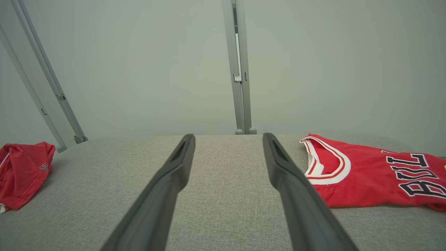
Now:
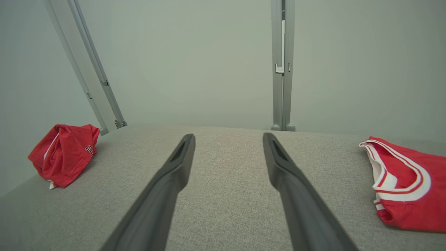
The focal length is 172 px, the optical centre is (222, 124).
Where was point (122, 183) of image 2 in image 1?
[81, 199]
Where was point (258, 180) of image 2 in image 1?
[214, 180]
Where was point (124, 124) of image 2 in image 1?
[85, 139]
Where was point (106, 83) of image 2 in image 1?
[62, 97]
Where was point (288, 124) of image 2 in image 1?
[250, 128]
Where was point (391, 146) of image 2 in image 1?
[324, 141]
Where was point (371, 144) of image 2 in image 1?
[309, 140]
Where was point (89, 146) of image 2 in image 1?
[44, 164]
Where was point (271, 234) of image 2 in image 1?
[222, 225]
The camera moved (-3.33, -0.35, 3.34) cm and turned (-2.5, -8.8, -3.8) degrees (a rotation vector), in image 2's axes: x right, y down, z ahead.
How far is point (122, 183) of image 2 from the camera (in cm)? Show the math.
Match in image 1: (81, 199)
Lens distortion: too large to triangulate
Depth ≈ 32.6 cm
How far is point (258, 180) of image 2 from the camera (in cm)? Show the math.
Match in image 1: (214, 180)
Lens distortion: small
Corrected for the turn = (214, 180) rotated by (2.5, 8.8, 3.8) degrees = (237, 172)
Disparity in x = 237 - 258 = -21 px
Pixels from centre = 237 - 222 = 15 px
Depth = (focal length · move right - pixels from centre · move ahead) / disparity = (172 · (-3.33) - 15 · 3.34) / (-21) = (-572.76 - 50.1) / (-21) = -622.86 / (-21) = 29.7 cm
